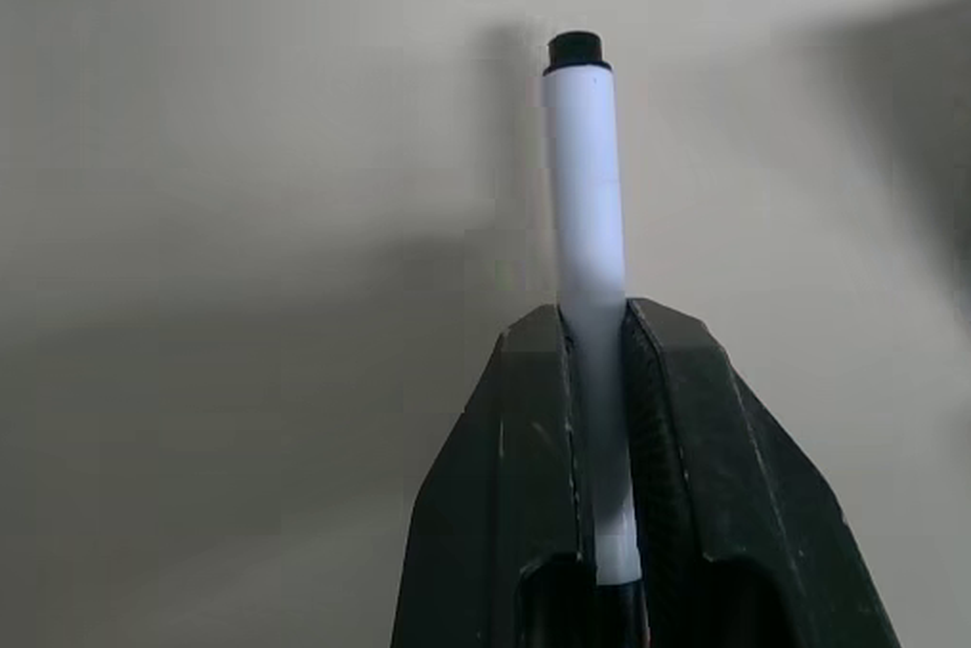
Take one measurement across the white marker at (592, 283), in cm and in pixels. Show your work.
Physical span ~ 6.8 cm
Opposite edges: (573, 32), (616, 583)
Apparent span = sqrt((616 - 573)**2 + (583 - 32)**2) = 553 px
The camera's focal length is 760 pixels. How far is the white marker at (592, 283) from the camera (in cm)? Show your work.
Depth = focal length * physical span / apparent span = 760 * 6.8 / 553 = 9.3 cm
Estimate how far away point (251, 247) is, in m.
0.110
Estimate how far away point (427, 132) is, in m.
0.116
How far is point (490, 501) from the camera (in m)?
0.064
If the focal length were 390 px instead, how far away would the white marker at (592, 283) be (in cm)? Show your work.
Depth = focal length * physical span / apparent span = 390 * 6.8 / 553 = 4.8 cm
